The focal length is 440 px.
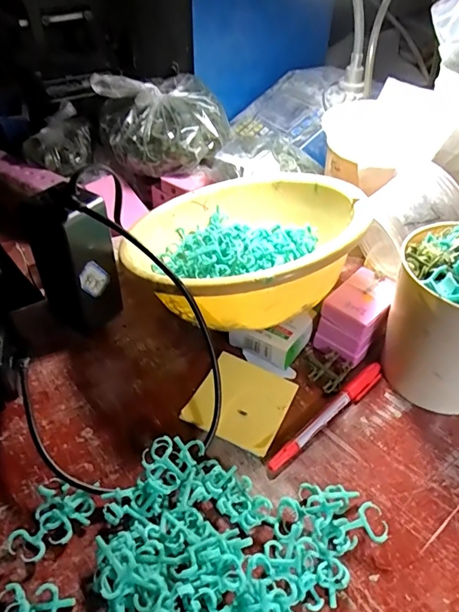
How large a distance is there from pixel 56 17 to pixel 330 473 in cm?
68.2

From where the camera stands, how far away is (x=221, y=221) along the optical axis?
0.49 m

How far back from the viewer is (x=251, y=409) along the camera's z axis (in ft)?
1.18

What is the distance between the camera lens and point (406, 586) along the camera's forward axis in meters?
0.27

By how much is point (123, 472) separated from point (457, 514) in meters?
0.24

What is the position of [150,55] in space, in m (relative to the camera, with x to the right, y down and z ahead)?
(-0.127, -0.405, 0.707)

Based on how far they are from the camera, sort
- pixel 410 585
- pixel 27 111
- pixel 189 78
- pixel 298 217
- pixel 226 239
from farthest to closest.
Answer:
pixel 27 111, pixel 189 78, pixel 298 217, pixel 226 239, pixel 410 585

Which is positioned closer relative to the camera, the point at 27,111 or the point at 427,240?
the point at 427,240

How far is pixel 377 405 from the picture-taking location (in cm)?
37.0

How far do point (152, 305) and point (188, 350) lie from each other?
0.07 metres

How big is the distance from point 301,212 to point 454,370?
0.23 metres

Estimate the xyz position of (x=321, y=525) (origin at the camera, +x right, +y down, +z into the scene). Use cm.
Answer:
(5.9, 14.0, 28.0)

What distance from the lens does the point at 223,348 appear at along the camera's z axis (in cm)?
40.3

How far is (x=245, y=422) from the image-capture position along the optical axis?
35.0 cm

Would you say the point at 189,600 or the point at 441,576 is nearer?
the point at 189,600

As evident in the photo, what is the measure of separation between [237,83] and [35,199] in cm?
41.3

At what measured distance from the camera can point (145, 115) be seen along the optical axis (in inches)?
21.03

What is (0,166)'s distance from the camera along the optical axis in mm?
580

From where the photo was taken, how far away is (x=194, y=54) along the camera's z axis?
58.1 cm

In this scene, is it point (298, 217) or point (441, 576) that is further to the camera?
point (298, 217)

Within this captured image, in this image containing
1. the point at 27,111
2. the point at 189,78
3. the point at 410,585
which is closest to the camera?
the point at 410,585

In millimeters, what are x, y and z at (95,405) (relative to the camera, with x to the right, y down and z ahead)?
(-111, 83, 363)

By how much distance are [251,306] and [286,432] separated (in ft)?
0.34
